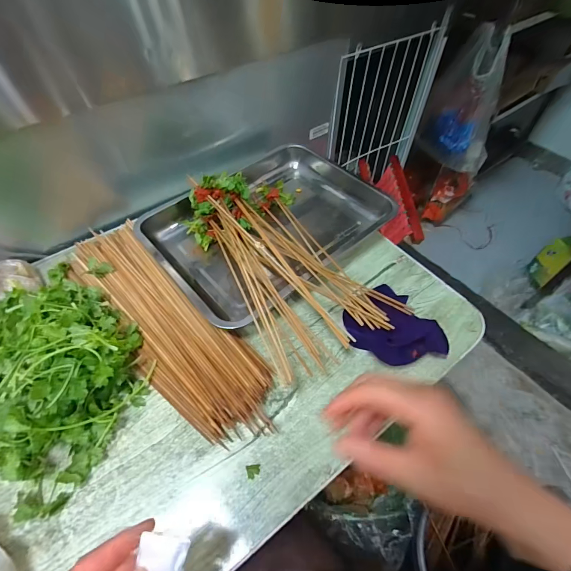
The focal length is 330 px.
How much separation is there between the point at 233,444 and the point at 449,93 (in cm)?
151.7

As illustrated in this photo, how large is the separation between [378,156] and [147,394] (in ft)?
3.082

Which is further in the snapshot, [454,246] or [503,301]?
[454,246]

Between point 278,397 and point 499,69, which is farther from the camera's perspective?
point 499,69

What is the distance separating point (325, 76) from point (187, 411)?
71.9 cm

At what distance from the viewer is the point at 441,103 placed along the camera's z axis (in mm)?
1357

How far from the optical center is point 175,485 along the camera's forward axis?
368 millimetres

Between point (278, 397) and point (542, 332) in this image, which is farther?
point (542, 332)

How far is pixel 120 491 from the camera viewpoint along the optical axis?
36.3 cm

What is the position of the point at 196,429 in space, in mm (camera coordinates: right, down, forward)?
(-110, 176, 402)

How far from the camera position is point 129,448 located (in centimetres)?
38.8

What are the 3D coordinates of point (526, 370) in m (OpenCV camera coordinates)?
(0.748, 0.262, 1.015)

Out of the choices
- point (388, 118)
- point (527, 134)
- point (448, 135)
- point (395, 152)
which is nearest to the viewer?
point (388, 118)

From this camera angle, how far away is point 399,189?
957 mm

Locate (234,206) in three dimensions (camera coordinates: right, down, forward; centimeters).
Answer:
(-9.1, -14.1, 58.3)

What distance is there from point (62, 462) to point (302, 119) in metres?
0.772

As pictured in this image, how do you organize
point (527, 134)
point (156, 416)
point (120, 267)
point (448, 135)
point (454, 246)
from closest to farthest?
point (156, 416) → point (120, 267) → point (448, 135) → point (454, 246) → point (527, 134)

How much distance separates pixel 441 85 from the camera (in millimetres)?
1339

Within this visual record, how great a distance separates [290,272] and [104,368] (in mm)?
268

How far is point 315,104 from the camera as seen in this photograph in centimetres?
75.5

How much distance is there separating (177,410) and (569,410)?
1.097 metres

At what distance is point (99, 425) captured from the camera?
0.390 meters

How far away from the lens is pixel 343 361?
457mm
